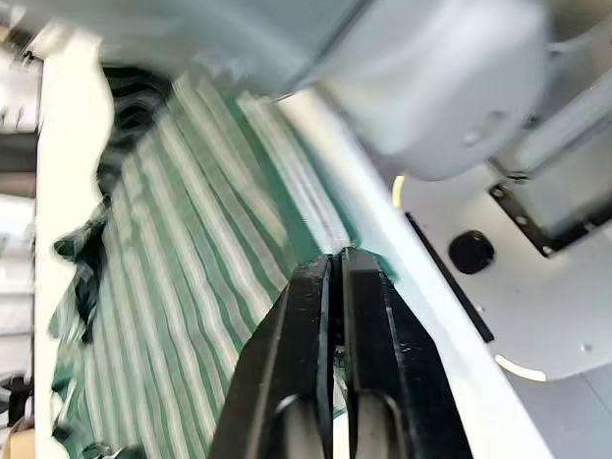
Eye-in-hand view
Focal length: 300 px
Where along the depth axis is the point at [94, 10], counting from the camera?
approx. 0.10 m
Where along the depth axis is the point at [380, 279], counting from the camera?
approx. 0.07 m
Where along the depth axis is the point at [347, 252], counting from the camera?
approx. 0.09 m
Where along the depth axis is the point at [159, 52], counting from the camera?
approx. 0.11 m
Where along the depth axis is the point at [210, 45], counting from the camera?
approx. 0.10 m
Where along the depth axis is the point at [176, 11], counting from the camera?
approx. 0.09 m
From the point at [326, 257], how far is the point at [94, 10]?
approx. 0.10 m
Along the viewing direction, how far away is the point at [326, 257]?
approx. 0.10 m
